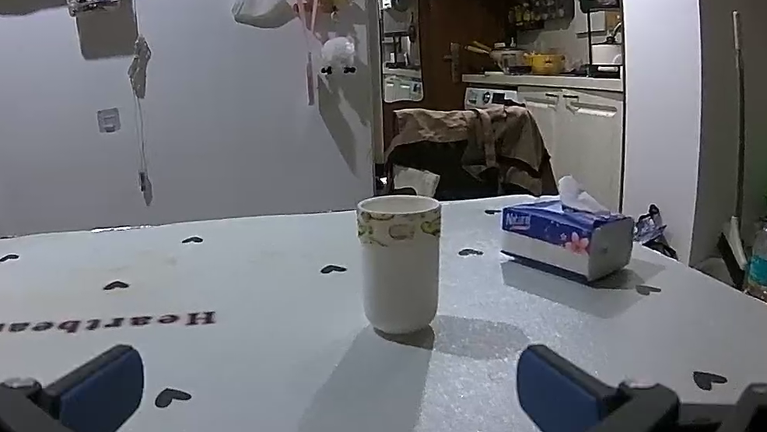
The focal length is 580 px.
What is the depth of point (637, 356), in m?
0.383
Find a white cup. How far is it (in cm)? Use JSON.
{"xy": [397, 230], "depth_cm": 42.9}
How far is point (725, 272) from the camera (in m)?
1.597
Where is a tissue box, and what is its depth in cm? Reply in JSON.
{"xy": [583, 244], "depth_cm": 52.0}
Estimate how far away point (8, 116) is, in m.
1.318
